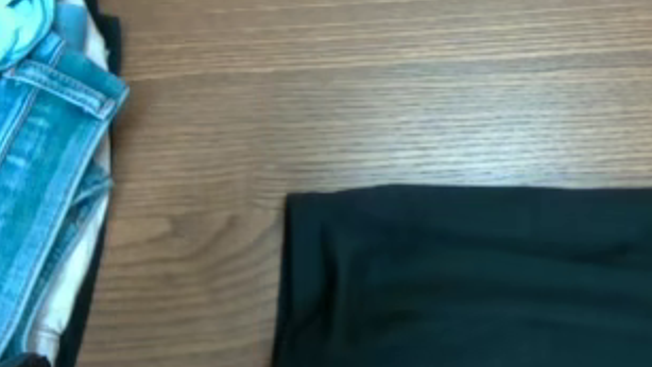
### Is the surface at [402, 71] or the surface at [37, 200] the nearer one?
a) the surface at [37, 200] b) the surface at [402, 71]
a

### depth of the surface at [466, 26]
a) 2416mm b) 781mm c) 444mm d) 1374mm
c

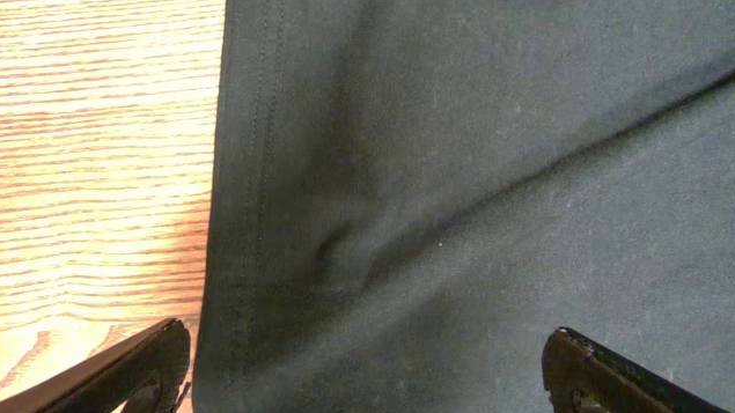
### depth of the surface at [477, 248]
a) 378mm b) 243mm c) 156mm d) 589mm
c

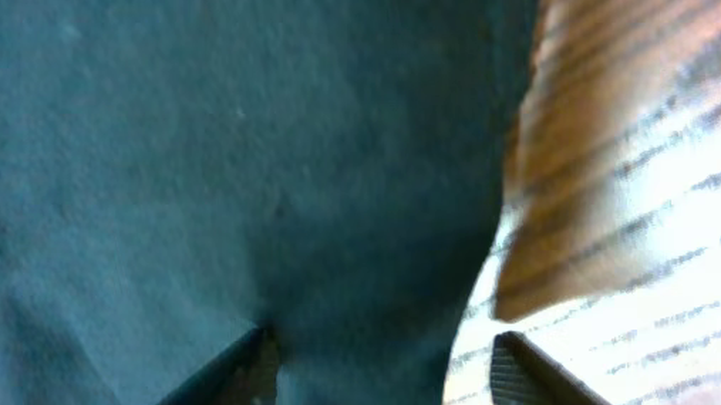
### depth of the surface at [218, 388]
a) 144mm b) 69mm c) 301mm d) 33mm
b

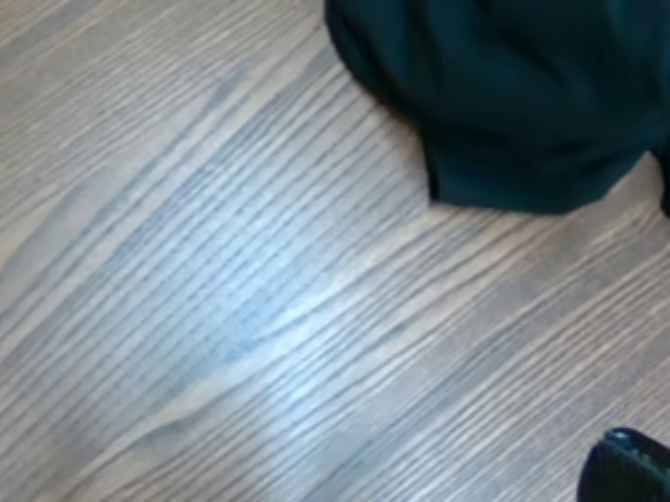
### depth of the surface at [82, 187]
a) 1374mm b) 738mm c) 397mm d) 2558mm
c

